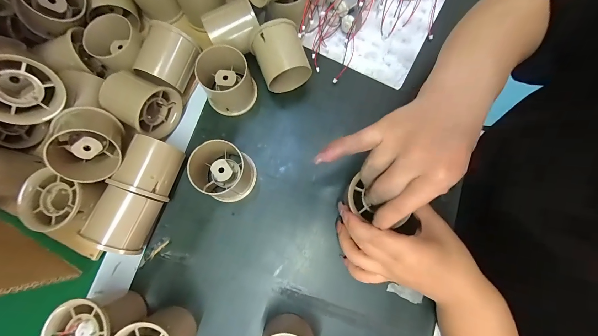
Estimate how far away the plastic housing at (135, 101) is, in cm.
26.7
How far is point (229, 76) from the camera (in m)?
0.249
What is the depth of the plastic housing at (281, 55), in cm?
27.4
